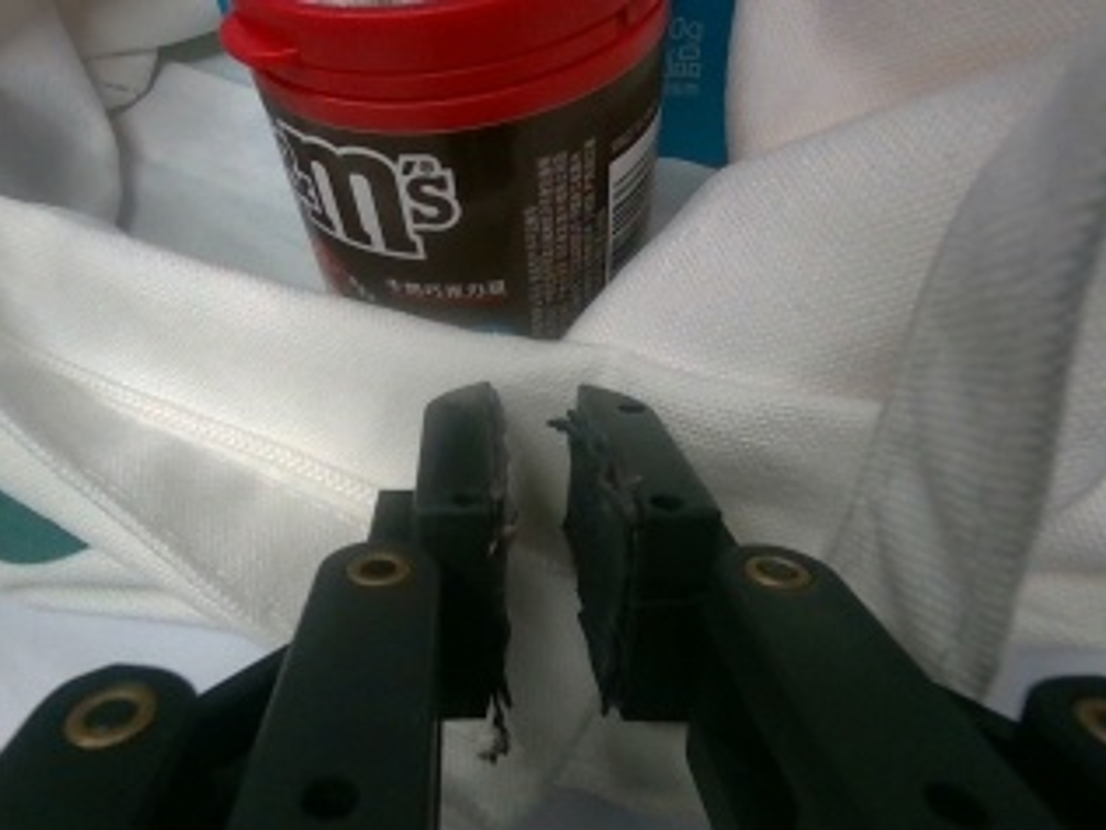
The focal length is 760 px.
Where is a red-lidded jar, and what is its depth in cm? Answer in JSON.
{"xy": [460, 159], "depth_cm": 10.0}
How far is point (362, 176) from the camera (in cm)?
10.5
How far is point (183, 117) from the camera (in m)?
0.221
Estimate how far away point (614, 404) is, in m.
0.091
